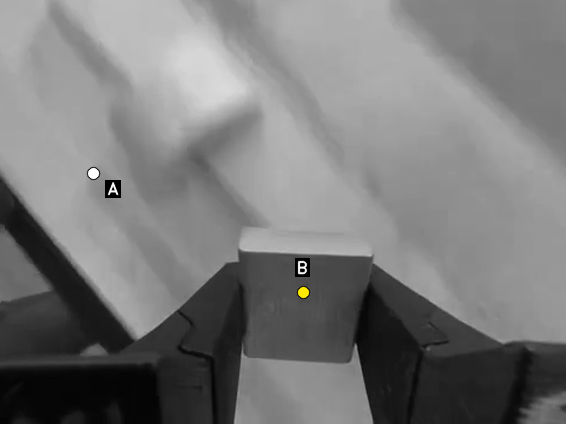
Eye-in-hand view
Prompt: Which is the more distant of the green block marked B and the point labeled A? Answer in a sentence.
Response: The point labeled A is deeper.

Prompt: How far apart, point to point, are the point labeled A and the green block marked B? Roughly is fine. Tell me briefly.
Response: About 0.14 m, straight-line.

